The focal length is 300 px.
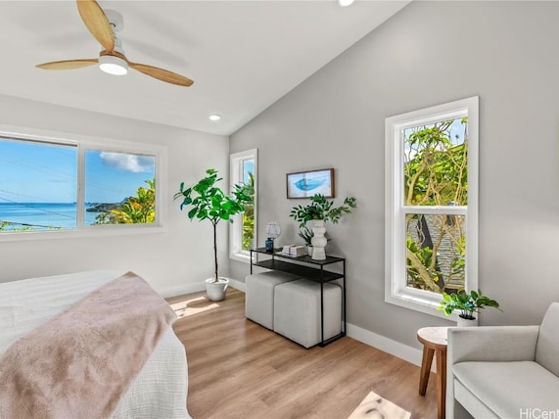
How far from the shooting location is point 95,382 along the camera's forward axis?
4.48 ft

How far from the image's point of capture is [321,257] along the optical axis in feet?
9.86

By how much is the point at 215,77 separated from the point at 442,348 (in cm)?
314

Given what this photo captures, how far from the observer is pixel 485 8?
2.11 meters

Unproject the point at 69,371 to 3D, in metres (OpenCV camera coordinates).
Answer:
(-0.94, 0.73, 1.36)

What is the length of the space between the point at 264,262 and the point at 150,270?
1.60 m

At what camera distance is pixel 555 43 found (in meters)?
1.81

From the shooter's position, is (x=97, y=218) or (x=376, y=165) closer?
(x=376, y=165)

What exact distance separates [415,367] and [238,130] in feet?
12.2

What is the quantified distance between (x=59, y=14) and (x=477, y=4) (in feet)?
10.0

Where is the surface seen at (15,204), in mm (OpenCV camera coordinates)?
(-2845, -59, 3294)

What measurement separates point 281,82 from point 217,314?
9.31ft

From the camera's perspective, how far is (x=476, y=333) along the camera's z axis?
1638mm

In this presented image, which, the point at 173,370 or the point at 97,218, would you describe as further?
the point at 97,218

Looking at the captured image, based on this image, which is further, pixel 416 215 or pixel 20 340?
pixel 416 215

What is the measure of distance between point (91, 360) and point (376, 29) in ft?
10.7

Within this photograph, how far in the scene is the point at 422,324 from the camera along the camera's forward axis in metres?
2.45

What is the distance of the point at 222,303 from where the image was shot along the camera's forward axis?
3.99 metres

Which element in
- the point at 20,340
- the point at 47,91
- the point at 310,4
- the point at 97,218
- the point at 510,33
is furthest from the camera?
the point at 97,218

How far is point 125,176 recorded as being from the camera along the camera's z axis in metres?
3.98

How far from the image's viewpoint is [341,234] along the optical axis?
3079 mm

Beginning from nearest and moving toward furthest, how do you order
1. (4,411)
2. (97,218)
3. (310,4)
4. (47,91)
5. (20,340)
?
(4,411), (20,340), (310,4), (47,91), (97,218)

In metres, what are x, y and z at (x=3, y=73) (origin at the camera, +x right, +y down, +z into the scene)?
(-2.50, -1.23, 2.78)
